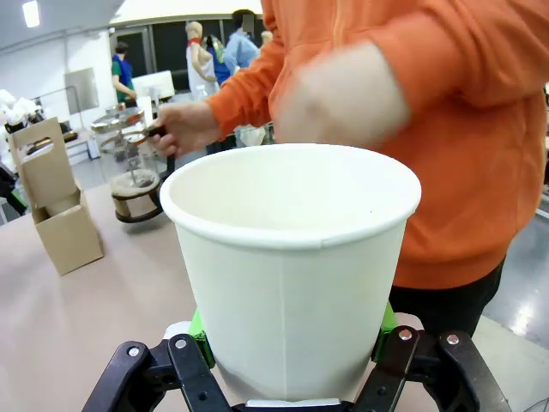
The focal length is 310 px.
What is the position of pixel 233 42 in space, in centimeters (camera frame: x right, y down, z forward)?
(-36.4, -152.5, 248.0)

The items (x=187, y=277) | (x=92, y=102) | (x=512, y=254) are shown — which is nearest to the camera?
(x=187, y=277)

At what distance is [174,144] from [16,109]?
6.140ft

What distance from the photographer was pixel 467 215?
267 millimetres

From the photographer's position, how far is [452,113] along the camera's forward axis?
0.780ft

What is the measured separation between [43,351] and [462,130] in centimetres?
48.7

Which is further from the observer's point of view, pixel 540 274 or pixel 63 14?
pixel 63 14

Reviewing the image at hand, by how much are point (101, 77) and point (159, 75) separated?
175.3 centimetres

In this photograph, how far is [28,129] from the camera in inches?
14.65

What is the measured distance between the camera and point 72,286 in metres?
0.369

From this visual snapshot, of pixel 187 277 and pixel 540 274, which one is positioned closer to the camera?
pixel 187 277

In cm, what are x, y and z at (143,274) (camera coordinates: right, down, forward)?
(-17.5, 8.0, 38.8)

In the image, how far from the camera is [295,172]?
0.434 feet

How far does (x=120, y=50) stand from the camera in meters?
3.462

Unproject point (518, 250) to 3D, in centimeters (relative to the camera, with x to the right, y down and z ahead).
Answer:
(171.6, 25.4, 171.2)

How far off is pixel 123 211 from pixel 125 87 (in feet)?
12.636

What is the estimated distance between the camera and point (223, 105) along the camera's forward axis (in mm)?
471

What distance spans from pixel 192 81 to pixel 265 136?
3.112 feet

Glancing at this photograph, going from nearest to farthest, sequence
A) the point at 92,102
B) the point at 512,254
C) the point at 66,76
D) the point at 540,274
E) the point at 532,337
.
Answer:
the point at 532,337 → the point at 540,274 → the point at 512,254 → the point at 66,76 → the point at 92,102

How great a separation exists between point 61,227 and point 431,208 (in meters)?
0.469

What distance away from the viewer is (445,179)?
0.259 m

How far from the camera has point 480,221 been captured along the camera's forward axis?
26.5 centimetres

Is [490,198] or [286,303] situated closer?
[286,303]
